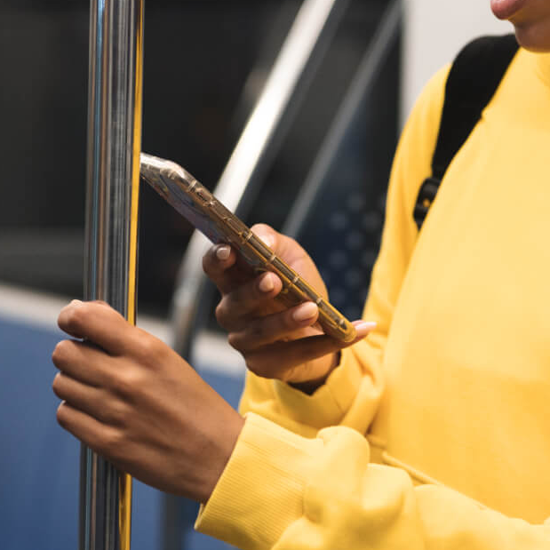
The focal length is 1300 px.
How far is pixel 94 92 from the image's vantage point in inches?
26.5

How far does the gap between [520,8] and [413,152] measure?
242mm

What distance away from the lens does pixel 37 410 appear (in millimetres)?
3110

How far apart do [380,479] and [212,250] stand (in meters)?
0.16

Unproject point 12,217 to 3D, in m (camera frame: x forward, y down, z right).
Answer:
(5.25, -0.23, -1.07)

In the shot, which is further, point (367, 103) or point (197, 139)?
point (197, 139)

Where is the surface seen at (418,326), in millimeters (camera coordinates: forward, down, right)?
(937, 36, 102)

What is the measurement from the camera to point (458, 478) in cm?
90

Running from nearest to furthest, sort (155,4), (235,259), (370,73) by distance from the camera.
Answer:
(235,259), (370,73), (155,4)

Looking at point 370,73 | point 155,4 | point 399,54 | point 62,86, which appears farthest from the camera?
point 62,86

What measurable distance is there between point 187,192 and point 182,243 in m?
3.95

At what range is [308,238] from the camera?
188 cm

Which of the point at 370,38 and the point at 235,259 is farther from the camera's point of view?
the point at 370,38

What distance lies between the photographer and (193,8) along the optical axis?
413cm

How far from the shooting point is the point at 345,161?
73.8 inches

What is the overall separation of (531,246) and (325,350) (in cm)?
16

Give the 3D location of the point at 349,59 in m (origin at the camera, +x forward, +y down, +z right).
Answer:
(3.98, -0.66, 0.23)

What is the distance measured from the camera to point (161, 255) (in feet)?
15.2

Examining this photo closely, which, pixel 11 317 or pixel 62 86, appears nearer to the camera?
pixel 11 317

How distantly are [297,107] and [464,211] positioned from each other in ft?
3.14

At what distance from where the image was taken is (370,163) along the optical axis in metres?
1.90

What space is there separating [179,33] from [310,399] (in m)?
3.87

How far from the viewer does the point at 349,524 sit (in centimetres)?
70
